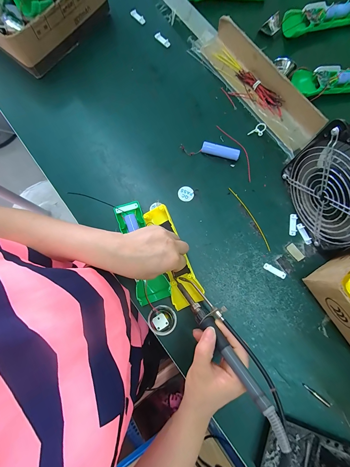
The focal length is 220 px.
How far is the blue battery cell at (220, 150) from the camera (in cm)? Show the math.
Edge pixels: (201, 146), (239, 156)
True size across the line of sight ≈ 6.9 cm
Size in pixels = √((239 − 201)² + (156 − 146)²) = 39 px
Distance = focal length × true size ÷ size in pixels = 220 × 6.9 ÷ 39 = 38.9 cm
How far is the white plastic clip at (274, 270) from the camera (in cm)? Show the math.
Edge pixels: (263, 264), (286, 277)
True size across the line of sight ≈ 4.1 cm
Size in pixels = √((286 − 263)² + (277 − 264)²) = 26 px
Distance = focal length × true size ÷ size in pixels = 220 × 4.1 ÷ 26 = 34.7 cm
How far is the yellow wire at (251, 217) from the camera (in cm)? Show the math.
Edge pixels: (230, 187), (270, 250)
True size across the line of sight ≈ 12.8 cm
Size in pixels = √((270 − 230)² + (250 − 187)²) = 75 px
Distance = focal length × true size ÷ size in pixels = 220 × 12.8 ÷ 75 = 37.5 cm
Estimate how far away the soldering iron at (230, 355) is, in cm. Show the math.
Edge pixels: (177, 275), (290, 449)
True size across the line of sight ≈ 25.1 cm
Size in pixels = √((290 − 177)² + (449 − 275)²) = 207 px
Distance = focal length × true size ÷ size in pixels = 220 × 25.1 ÷ 207 = 26.7 cm
